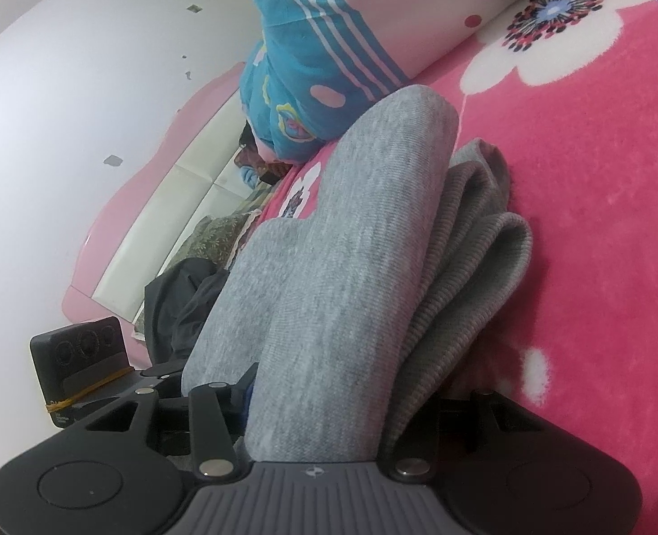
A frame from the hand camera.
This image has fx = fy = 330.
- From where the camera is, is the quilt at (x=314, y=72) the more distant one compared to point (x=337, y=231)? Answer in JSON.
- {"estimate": true}
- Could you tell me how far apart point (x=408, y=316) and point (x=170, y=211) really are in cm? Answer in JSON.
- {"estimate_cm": 138.2}
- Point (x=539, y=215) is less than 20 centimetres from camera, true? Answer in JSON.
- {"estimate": true}
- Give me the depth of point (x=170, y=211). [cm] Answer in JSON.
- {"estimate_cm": 125.9}
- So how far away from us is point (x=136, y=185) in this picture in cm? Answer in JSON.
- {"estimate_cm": 124.5}
